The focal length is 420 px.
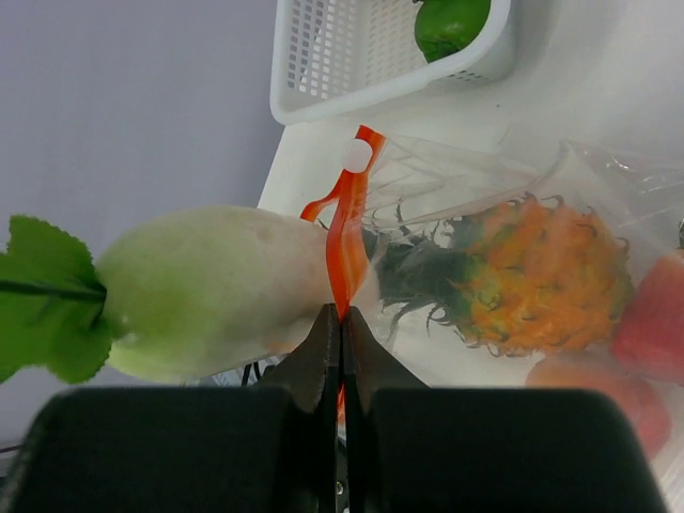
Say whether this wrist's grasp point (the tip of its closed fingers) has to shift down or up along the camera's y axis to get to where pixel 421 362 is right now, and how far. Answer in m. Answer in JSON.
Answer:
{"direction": "down", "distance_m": 0.078}

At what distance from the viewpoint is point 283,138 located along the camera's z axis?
0.61 meters

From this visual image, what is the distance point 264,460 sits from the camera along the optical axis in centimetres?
3.1

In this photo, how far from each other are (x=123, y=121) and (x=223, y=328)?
0.50 m

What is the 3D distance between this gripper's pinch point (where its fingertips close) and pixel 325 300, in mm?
9

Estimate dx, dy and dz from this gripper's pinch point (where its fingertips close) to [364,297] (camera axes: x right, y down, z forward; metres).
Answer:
(0.008, -0.006, 0.002)

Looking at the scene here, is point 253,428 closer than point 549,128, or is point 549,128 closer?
point 253,428

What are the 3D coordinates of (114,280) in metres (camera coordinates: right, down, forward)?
(-0.060, 0.005, 0.109)

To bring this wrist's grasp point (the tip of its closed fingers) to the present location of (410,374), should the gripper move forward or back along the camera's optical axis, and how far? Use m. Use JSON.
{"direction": "back", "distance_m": 0.061}

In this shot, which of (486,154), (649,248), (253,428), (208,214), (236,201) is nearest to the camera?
(253,428)

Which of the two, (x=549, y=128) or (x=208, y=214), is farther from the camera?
(x=549, y=128)

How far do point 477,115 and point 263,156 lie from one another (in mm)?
368

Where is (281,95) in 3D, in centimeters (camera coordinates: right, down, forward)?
(-6.9, -17.7, 44.7)

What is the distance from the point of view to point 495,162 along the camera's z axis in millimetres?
378

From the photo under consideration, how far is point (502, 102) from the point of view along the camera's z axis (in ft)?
1.24

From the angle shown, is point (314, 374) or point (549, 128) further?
point (549, 128)

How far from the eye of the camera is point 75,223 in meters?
0.54

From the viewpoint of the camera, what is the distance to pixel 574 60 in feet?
1.11

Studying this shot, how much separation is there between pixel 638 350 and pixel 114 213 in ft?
1.95

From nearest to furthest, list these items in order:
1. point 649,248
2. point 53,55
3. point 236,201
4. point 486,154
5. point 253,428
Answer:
point 253,428 → point 649,248 → point 486,154 → point 53,55 → point 236,201

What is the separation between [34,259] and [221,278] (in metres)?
0.04

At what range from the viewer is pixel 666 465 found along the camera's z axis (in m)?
0.27

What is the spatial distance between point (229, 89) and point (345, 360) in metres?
0.57

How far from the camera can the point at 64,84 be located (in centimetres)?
46.3

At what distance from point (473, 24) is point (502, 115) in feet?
0.28

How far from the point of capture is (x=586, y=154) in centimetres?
32.7

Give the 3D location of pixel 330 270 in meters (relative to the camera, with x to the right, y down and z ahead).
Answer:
(-0.005, 0.003, 0.147)
